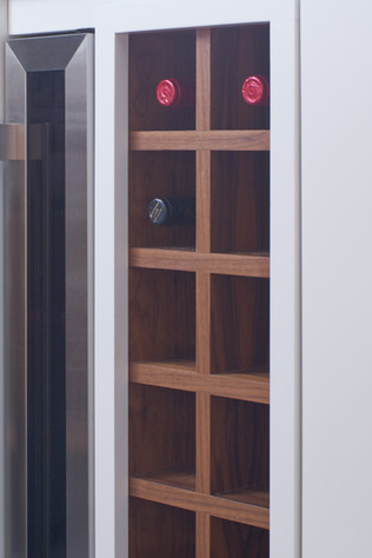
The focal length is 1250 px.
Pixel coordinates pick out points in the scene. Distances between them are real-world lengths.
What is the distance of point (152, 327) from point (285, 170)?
1.07 ft

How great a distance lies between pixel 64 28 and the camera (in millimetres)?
1442

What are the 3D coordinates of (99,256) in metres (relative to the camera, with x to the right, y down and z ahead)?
(-0.10, -0.03, 1.39)

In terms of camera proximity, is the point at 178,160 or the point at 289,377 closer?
the point at 289,377

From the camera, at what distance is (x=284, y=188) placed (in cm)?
120

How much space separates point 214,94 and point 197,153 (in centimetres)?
6

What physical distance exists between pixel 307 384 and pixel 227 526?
266mm

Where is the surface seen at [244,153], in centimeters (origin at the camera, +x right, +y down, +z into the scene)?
(6, -14, 140)

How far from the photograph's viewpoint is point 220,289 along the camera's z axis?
1.36m

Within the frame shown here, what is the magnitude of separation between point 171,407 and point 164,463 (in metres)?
0.07

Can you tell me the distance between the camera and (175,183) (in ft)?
4.90

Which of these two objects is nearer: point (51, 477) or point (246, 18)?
point (246, 18)

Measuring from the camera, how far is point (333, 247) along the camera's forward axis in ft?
3.81

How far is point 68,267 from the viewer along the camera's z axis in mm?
1439

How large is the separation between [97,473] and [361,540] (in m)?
0.37

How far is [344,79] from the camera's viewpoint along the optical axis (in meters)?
1.15

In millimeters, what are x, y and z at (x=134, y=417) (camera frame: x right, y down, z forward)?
(-58, 158, 1419)

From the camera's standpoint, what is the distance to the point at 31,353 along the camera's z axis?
1.49 metres

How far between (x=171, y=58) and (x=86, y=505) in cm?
53

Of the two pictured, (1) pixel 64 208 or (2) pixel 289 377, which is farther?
(1) pixel 64 208

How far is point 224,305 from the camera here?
1359 mm
